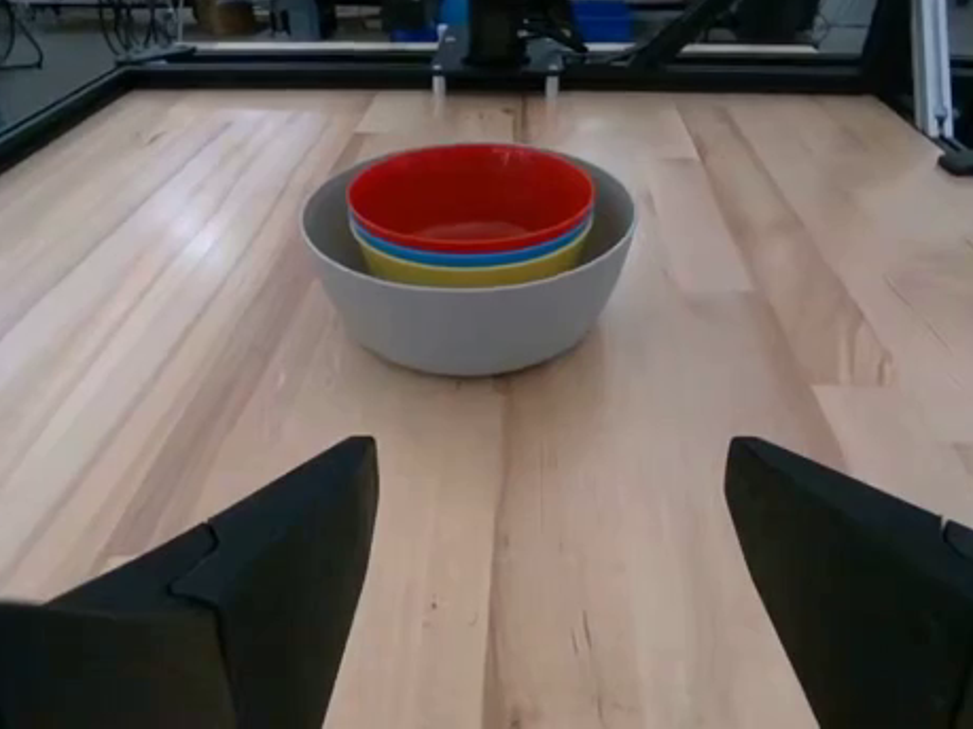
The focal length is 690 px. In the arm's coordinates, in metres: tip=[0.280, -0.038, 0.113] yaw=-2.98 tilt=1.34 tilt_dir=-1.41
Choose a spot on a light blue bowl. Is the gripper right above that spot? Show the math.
Light blue bowl: at (503, 257)
Spot straight below the gripper: below the image
Error right in the image ≈ -0.007 m
Error up in the image ≈ 0.172 m
Image right, in the arm's axes = (cos(yaw), sin(yaw)) = (cos(-2.98), sin(-2.98)) = (-0.987, -0.161)
Image up, in the arm's axes = (-sin(yaw), cos(yaw)) = (0.161, -0.987)
Move = error right × image right + error up × image up = -0.007 × (-0.987, -0.161) + 0.172 × (0.161, -0.987) = (0.035, -0.169) m
Goal = tip + move = (0.280, -0.038) + (0.035, -0.169) = (0.315, -0.207) m
Distance to move = √(0.035² + (-0.169)²) = 0.173 m
Lined up (within 0.02 m)? 0.173 ≥ 0.02, so no
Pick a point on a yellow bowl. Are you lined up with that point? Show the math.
Yellow bowl: at (446, 276)
Spot straight below the gripper: below the image
Error right in the image ≈ -0.030 m
Error up in the image ≈ 0.170 m
Image right, in the arm's axes = (cos(yaw), sin(yaw)) = (cos(-2.98), sin(-2.98)) = (-0.987, -0.161)
Image up, in the arm's axes = (-sin(yaw), cos(yaw)) = (0.161, -0.987)
Move = error right × image right + error up × image up = -0.030 × (-0.987, -0.161) + 0.170 × (0.161, -0.987) = (0.057, -0.163) m
Goal = tip + move = (0.280, -0.038) + (0.057, -0.163) = (0.337, -0.201) m
Distance to move = √(0.057² + (-0.163)²) = 0.173 m
Lined up (within 0.02 m)? 0.173 ≥ 0.02, so no
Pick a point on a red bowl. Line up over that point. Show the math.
Red bowl: at (471, 196)
Spot straight below the gripper: below the image
Error right in the image ≈ -0.022 m
Error up in the image ≈ 0.260 m
Image right, in the arm's axes = (cos(yaw), sin(yaw)) = (cos(-2.98), sin(-2.98)) = (-0.987, -0.161)
Image up, in the arm's axes = (-sin(yaw), cos(yaw)) = (0.161, -0.987)
Move = error right × image right + error up × image up = -0.022 × (-0.987, -0.161) + 0.260 × (0.161, -0.987) = (0.064, -0.253) m
Goal = tip + move = (0.280, -0.038) + (0.064, -0.253) = (0.344, -0.291) m
Distance to move = √(0.064² + (-0.253)²) = 0.261 m
Lined up to begin with (within 0.02 m)? 0.261 ≥ 0.02, so no
